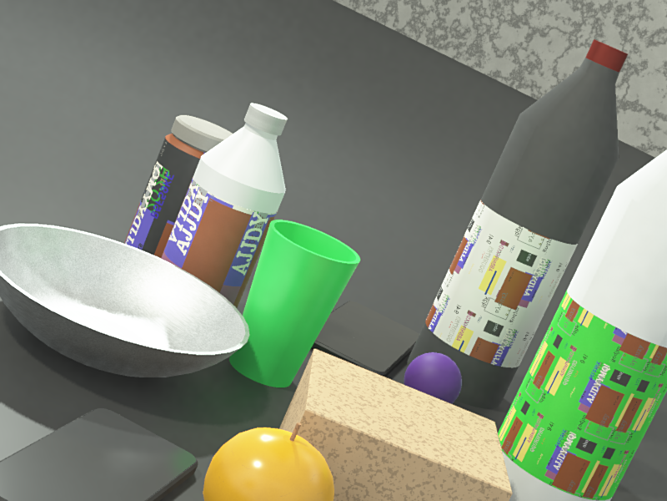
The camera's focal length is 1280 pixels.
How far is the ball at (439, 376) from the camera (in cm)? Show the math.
Actual span ≈ 4.3 cm
Edges: (409, 364), (461, 385)
Span in pixels = sqrt((461 - 409)^2 + (385 - 364)^2) = 56 px
Depth = focal length * actual span / span in pixels = 1280 * 4.3 / 56 = 98.3 cm
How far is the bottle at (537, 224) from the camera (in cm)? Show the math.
Actual span ≈ 8.5 cm
Edges: (482, 198), (577, 243)
Span in pixels = sqrt((577 - 482)^2 + (243 - 198)^2) = 105 px
Depth = focal length * actual span / span in pixels = 1280 * 8.5 / 105 = 103.6 cm
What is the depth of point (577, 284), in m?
0.847
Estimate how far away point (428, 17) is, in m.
4.855
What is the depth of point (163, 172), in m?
1.044
